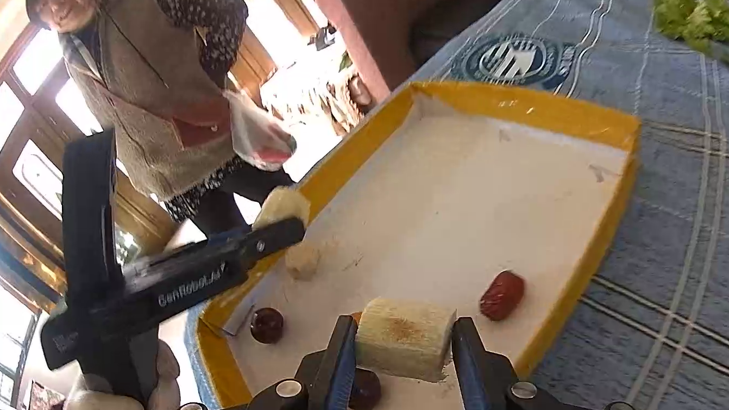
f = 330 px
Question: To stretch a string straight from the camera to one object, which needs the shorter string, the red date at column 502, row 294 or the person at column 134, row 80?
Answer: the red date

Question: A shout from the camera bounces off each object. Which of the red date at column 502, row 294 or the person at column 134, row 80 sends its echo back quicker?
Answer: the red date

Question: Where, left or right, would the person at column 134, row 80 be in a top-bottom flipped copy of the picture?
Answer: left

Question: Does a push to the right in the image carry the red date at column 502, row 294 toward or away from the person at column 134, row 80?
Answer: away from

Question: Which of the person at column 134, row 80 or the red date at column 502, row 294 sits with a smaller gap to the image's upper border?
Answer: the person

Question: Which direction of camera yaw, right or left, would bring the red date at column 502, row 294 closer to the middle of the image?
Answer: right

